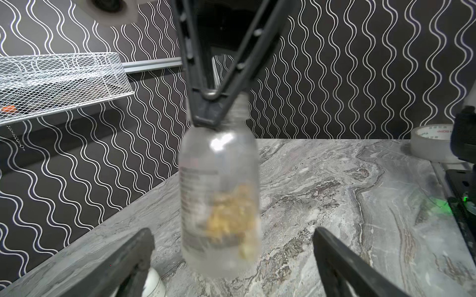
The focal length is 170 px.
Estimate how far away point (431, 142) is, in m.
0.353
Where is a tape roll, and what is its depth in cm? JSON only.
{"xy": [430, 137], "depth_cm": 37.3}
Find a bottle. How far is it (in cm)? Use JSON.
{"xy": [219, 160], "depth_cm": 8.7}
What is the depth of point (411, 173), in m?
0.348
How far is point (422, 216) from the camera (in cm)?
26.5
